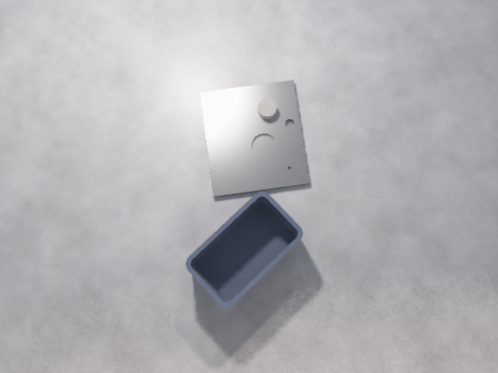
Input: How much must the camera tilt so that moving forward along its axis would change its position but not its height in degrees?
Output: 81
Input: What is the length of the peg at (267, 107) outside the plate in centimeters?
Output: 1.5
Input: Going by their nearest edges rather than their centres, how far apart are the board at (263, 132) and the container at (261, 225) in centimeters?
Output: 1.1
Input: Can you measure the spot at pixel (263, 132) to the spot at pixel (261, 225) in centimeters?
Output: 14.3
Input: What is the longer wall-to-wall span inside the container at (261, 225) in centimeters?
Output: 14.0
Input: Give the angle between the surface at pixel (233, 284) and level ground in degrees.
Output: 0
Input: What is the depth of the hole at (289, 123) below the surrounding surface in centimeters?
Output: 0.8
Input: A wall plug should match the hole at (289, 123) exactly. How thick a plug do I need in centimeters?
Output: 1.4
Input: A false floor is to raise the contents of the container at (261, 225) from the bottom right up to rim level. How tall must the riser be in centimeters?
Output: 6.5
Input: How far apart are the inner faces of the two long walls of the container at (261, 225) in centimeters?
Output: 7.6
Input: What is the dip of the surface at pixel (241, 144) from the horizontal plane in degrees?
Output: 0
